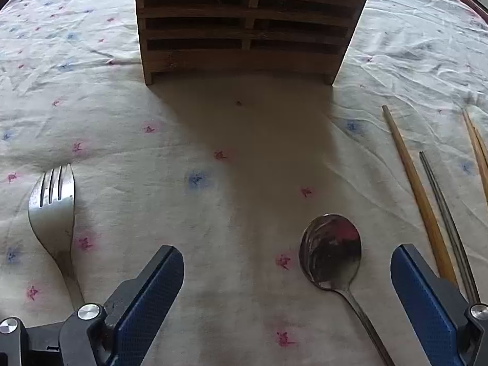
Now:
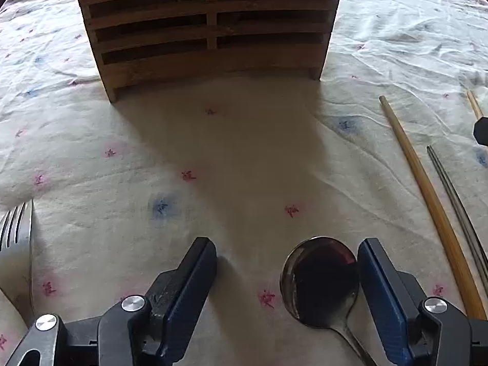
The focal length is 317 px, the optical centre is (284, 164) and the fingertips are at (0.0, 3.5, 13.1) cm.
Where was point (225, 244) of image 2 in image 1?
[249, 215]
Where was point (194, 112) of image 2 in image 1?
[224, 101]
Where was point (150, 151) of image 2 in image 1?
[186, 131]
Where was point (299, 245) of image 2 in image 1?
[315, 220]
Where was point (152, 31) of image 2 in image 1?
[195, 27]
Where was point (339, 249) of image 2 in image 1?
[346, 226]
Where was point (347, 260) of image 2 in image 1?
[352, 236]
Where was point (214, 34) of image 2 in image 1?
[249, 36]
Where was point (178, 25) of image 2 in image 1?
[219, 24]
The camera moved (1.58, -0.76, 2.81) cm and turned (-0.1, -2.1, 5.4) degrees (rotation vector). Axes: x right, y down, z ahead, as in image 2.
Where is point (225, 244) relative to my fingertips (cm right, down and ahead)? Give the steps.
Same point in image 1: (249, 215)
Lens distortion: small
Corrected for the turn = (249, 215) rotated by (0.1, 2.1, -5.4) degrees = (266, 217)
Parallax in x = 266 − 225 = 41 px
Pixels from centre = 266 − 284 = -18 px
Depth = (focal length × move right − pixels from centre × move ahead) ÷ parallax = (317 × 1.58 − (-18) × 2.81) ÷ 41 = (500.86 − (-50.58)) ÷ 41 = 551.44 ÷ 41 = 13.4 cm
Right of the camera ≈ -2.6 cm
Down from the camera ≈ 3.6 cm
From the fingertips = (right, down, depth) − fingertips = (-2.6, 3.6, 13.4) − (0.0, 3.5, 13.1) = (-2.6, 0.1, 0.3) cm
Would the fingertips close on that exact spot? maybe
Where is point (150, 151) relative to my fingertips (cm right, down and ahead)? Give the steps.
Same point in image 1: (186, 131)
Lens distortion: too large to triangulate
Estimated depth ≈ 15.0 cm
Right of the camera ≈ -6.8 cm
Down from the camera ≈ -0.6 cm
From the fingertips = (right, down, depth) − fingertips = (-6.8, -0.6, 15.0) − (0.0, 3.5, 13.1) = (-6.8, -4.1, 1.9) cm
Would the fingertips close on that exact spot? no
